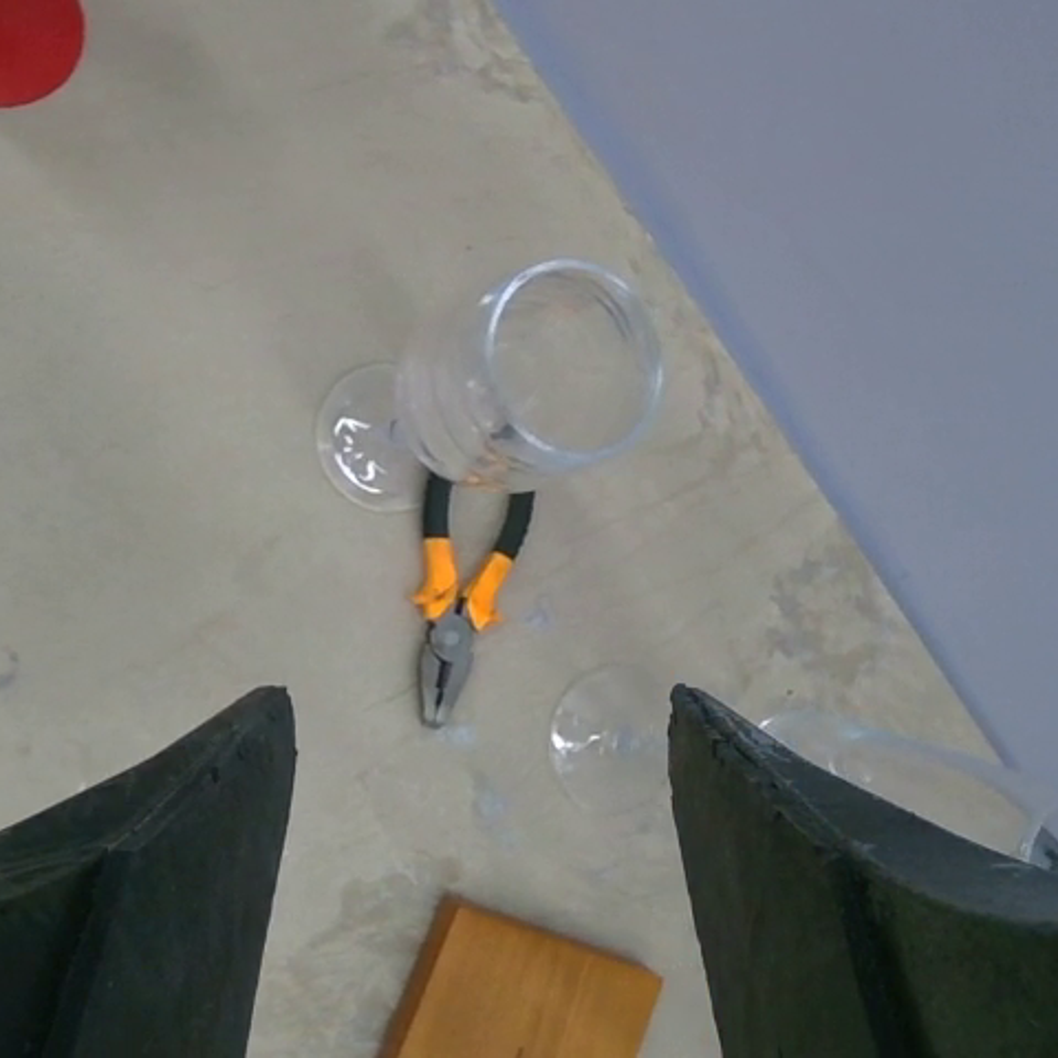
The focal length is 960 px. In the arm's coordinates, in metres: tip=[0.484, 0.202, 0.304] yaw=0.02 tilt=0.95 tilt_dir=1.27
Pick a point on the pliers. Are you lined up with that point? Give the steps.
Pliers: at (459, 607)
Spot straight below the gripper: (214, 647)
Error right in the image: about 0.107 m
Error up in the image: about 0.017 m
Image right, in the arm's axes = (cos(yaw), sin(yaw)) = (cos(0.02), sin(0.02)) = (1.000, 0.020)
Image up, in the arm's axes = (-sin(yaw), cos(yaw)) = (-0.020, 1.000)
Move = error right * image right + error up * image up = 0.107 * (1.000, 0.020) + 0.017 * (-0.020, 1.000) = (0.107, 0.019) m
Goal = tip + move = (0.484, 0.202) + (0.107, 0.019) = (0.591, 0.221) m
Length of the move = sqrt(0.107^2 + 0.019^2) = 0.109 m
Lined up (within 0.02 m)? 0.109 >= 0.02, so no
